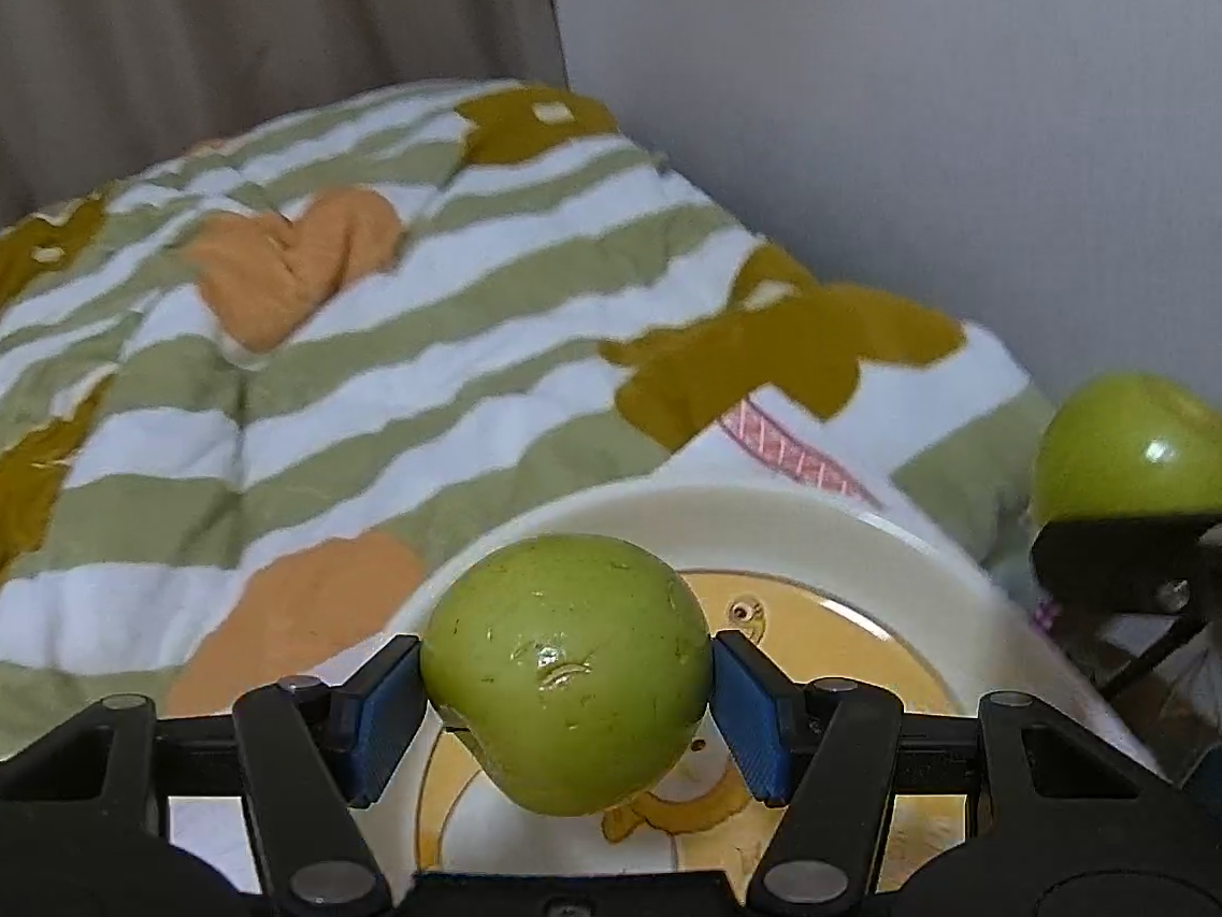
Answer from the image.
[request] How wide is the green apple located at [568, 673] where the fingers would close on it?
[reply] 48 mm.
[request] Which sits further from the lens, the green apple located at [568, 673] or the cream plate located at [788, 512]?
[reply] The cream plate.
